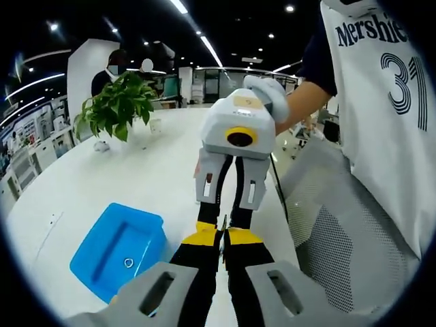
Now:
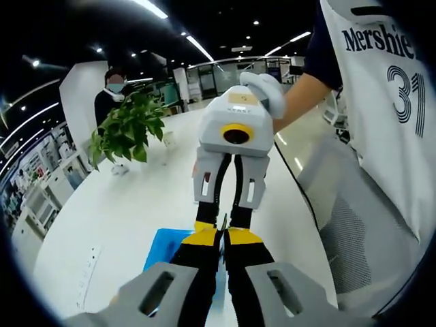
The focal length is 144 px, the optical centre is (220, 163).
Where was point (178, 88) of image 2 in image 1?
[180, 84]
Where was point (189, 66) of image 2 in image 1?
[197, 67]
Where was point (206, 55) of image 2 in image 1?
[215, 59]
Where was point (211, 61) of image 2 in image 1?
[220, 67]
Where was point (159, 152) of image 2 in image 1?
[143, 137]
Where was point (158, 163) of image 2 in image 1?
[139, 146]
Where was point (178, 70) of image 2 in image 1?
[186, 69]
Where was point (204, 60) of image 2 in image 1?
[212, 64]
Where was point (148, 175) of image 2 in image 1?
[127, 156]
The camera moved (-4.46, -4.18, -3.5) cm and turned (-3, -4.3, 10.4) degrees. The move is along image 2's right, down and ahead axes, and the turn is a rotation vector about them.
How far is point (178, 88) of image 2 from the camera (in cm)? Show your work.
Match in image 1: (180, 84)
Lens distortion: too large to triangulate
Estimated depth: about 159.9 cm
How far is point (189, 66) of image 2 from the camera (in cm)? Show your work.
Match in image 1: (197, 67)
Lens distortion: too large to triangulate
Estimated depth: about 528.6 cm
